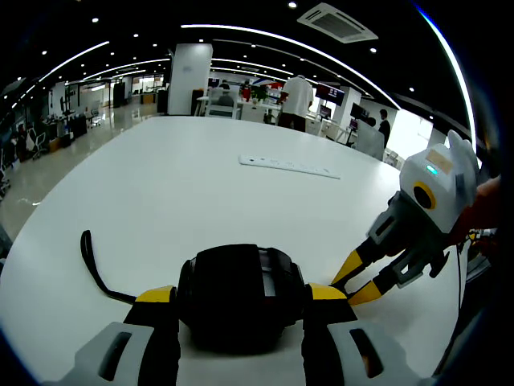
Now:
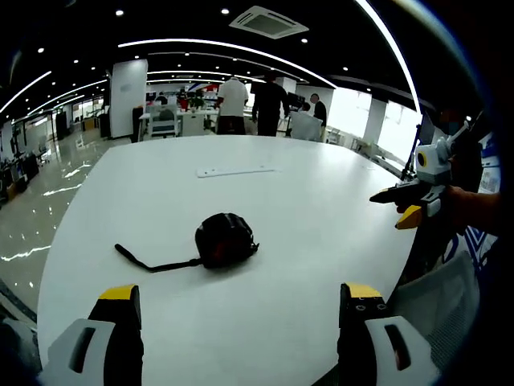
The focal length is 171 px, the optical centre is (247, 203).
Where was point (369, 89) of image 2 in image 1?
[431, 117]
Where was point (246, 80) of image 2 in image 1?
[311, 84]
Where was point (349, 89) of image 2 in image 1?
[412, 113]
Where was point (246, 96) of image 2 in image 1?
[311, 97]
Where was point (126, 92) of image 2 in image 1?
[188, 73]
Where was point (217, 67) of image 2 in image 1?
[283, 65]
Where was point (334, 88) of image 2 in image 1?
[398, 109]
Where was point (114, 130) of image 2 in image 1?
[171, 107]
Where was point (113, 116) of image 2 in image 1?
[172, 94]
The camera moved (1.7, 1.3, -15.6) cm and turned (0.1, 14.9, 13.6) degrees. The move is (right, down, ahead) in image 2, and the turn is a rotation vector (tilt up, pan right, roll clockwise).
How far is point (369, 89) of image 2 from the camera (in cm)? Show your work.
In image 1: (431, 117)
Lens distortion: too large to triangulate
Depth by eye ≈ 375.4 cm
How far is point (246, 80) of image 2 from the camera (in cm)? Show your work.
In image 1: (311, 84)
Lens distortion: too large to triangulate
Depth by eye ≈ 581.8 cm
